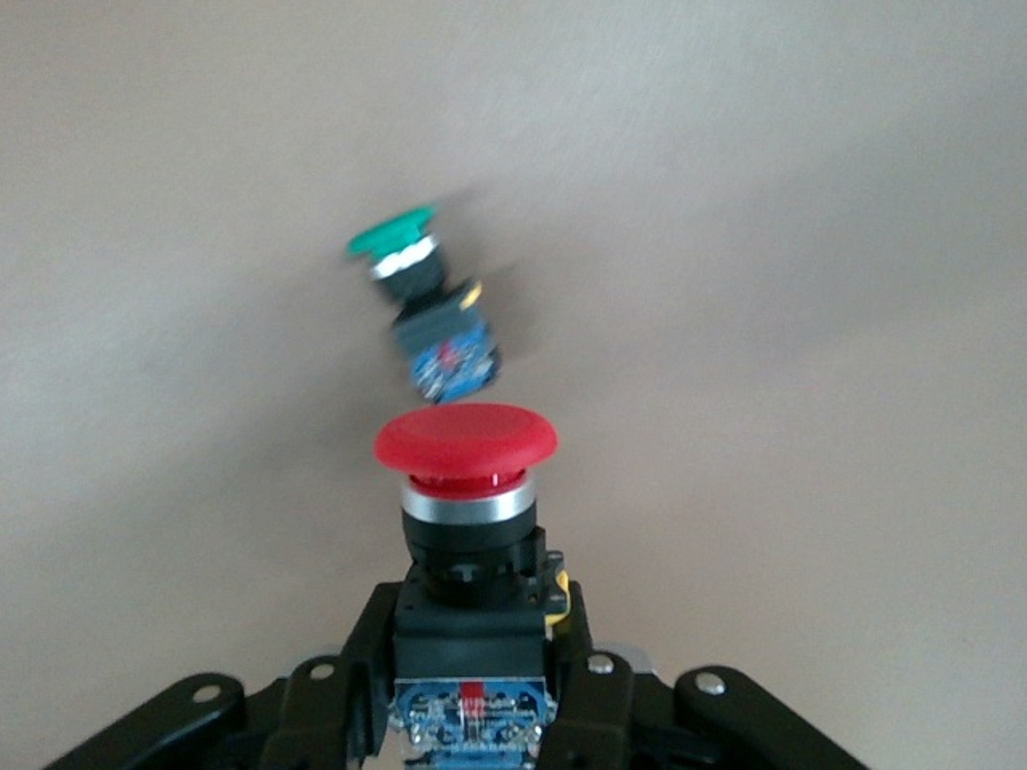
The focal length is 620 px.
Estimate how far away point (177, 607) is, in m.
0.336
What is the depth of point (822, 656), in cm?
35.2
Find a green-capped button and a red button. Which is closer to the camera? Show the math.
Green-capped button: at (397, 233), depth ≈ 25.0 cm
Red button: at (461, 449), depth ≈ 12.8 cm
Comparison: 12.8 < 25.0
Answer: red button
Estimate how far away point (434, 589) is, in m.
0.138
